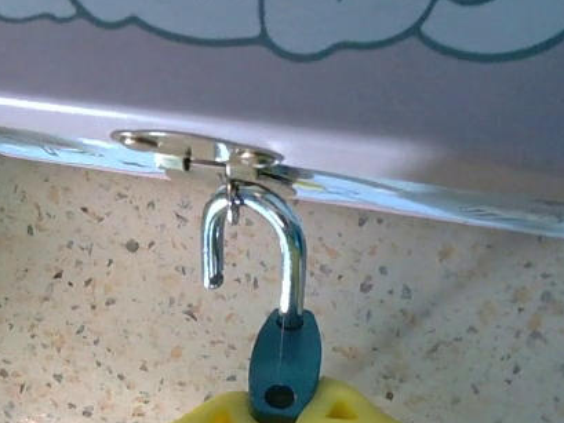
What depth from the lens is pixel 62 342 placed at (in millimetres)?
146

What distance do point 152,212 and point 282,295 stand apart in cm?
6.4

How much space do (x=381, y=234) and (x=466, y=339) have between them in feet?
0.107

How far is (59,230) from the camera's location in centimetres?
14.9

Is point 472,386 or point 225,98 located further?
point 472,386

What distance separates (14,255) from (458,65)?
138 mm

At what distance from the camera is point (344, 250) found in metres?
0.137

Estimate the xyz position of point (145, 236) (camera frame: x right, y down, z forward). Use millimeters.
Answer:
(-37, 7, 145)

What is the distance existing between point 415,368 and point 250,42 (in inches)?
4.04

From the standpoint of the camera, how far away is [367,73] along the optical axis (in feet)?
0.172

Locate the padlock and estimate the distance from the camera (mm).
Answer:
(284, 360), 90 mm

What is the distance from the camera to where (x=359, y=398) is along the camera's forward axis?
8.6 cm

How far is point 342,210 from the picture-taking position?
13.8 cm

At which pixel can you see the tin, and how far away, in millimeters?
(381, 65), 52 millimeters

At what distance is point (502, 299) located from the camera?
131 mm

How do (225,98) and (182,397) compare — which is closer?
(225,98)

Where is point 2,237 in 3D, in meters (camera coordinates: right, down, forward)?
(-0.079, 0.007, 0.151)

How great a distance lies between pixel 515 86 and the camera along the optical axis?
0.050 meters

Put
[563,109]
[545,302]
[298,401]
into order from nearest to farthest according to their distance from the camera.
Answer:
1. [563,109]
2. [298,401]
3. [545,302]
